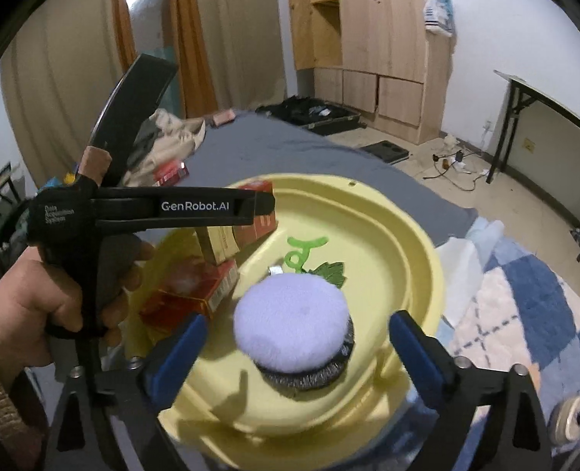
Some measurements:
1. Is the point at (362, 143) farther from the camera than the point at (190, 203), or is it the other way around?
The point at (362, 143)
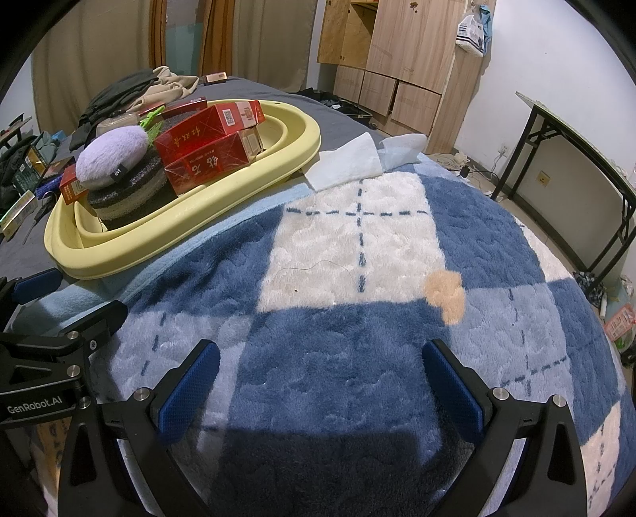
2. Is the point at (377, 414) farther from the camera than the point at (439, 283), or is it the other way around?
The point at (439, 283)
